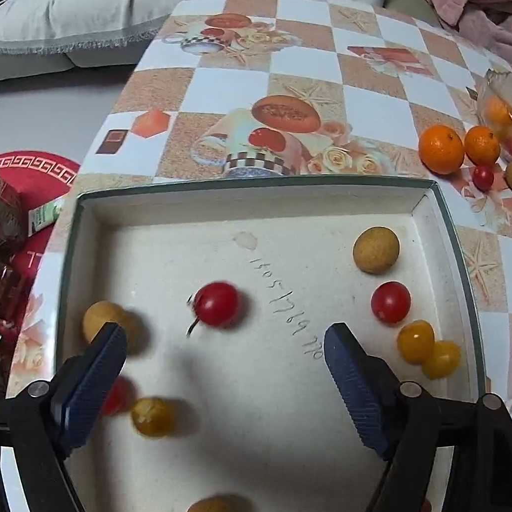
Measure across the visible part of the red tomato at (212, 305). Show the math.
Actual size ≈ 2.5 cm
Endpoints: (191, 309), (242, 301)
Size in the image = √((242 − 191)² + (309 − 301)²) = 52 px
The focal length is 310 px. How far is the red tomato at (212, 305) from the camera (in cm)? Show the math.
Depth = focal length × actual size ÷ size in the image = 310 × 2.5 ÷ 52 = 14.9 cm
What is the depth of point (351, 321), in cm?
15.3
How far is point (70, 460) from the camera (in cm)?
10.4
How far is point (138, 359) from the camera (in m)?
0.15
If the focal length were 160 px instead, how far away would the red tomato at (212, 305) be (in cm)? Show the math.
Depth = focal length × actual size ÷ size in the image = 160 × 2.5 ÷ 52 = 7.7 cm
